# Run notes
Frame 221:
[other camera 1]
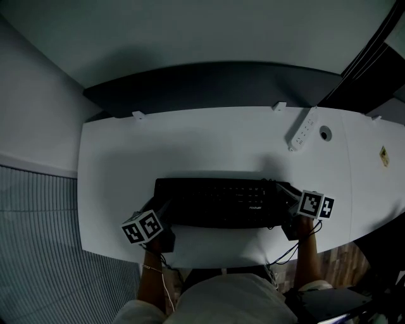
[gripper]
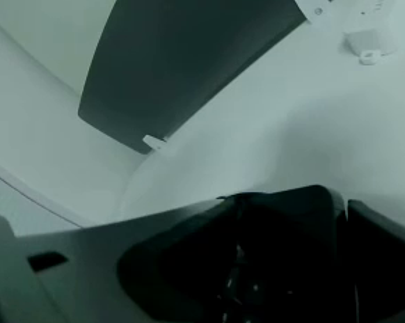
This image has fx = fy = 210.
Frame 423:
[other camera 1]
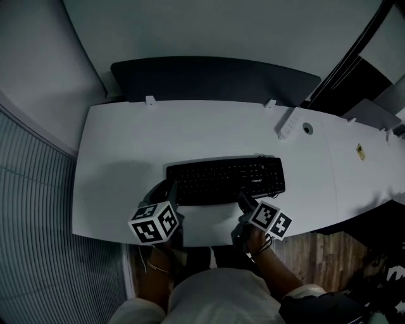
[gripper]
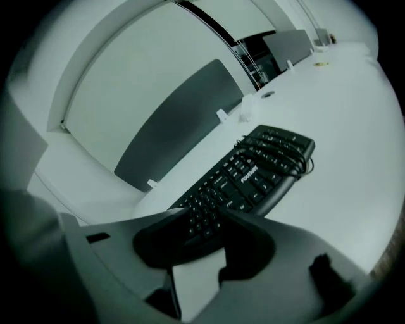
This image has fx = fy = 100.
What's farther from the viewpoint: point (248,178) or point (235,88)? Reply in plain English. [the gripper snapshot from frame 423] I think point (235,88).
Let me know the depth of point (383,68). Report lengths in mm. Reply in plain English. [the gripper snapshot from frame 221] Around 106 mm.
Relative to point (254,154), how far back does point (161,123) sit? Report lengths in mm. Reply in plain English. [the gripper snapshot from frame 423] 208 mm, approximately.
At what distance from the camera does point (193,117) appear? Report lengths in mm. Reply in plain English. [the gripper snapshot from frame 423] 396 mm, roughly.
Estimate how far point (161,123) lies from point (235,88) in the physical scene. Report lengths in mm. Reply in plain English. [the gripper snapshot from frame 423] About 371 mm apart.
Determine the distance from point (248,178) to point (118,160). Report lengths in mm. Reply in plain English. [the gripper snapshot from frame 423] About 811 mm apart.
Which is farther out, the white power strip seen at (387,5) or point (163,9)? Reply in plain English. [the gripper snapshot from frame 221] That's point (163,9).
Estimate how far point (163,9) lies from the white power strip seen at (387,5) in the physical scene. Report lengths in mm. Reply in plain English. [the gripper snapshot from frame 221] I get 305 mm.
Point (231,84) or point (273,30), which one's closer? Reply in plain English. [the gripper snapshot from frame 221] It looks like point (273,30) is nearer.
